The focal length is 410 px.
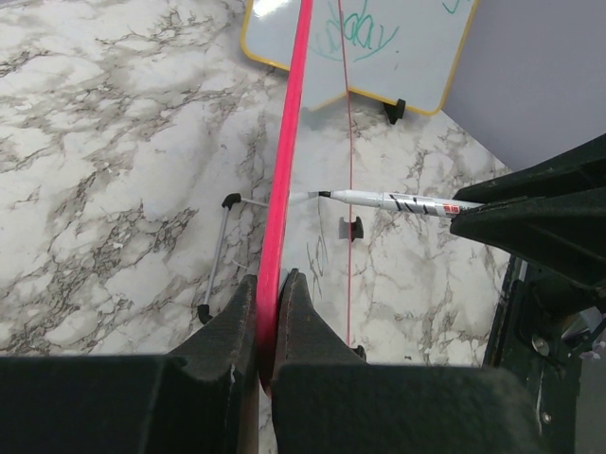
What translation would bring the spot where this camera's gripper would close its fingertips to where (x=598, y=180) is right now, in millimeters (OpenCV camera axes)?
(157, -44, 55)

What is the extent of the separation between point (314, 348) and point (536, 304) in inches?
24.52

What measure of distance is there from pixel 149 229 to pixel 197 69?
0.856 ft

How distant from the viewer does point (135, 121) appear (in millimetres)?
455

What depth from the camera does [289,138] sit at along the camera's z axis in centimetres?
15.3

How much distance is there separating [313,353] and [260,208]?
397 mm

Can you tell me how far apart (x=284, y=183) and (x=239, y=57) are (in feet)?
1.716

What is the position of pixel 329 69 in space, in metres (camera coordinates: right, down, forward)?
(0.039, -0.238, 0.622)

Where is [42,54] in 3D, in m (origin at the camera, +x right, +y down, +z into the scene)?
(-0.290, -0.192, 0.446)

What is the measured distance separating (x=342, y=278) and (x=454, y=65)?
0.432 meters

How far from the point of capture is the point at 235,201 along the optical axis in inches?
18.09

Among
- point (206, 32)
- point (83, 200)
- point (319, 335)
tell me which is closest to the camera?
point (319, 335)

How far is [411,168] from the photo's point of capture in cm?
65.6

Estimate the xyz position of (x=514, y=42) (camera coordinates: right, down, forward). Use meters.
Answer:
(0.369, -0.323, 0.721)

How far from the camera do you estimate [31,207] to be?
355mm

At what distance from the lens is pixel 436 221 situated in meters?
0.616

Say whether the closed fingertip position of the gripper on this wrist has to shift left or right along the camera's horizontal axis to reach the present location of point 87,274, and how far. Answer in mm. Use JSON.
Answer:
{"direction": "left", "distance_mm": 176}

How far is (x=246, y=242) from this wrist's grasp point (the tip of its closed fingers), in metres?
0.297

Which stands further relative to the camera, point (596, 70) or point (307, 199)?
point (596, 70)

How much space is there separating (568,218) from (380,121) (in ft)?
1.693

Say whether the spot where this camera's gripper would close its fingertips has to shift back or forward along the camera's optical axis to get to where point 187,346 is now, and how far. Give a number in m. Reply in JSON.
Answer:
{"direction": "back", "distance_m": 0.065}

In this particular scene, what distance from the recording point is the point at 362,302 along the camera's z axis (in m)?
0.473

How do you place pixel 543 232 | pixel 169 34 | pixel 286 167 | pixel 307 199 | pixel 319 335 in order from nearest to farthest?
1. pixel 319 335
2. pixel 286 167
3. pixel 543 232
4. pixel 307 199
5. pixel 169 34

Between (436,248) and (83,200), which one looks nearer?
(83,200)

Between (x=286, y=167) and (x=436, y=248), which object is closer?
(x=286, y=167)

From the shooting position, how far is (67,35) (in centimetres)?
47.7

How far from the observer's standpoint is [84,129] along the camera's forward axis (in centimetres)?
42.1
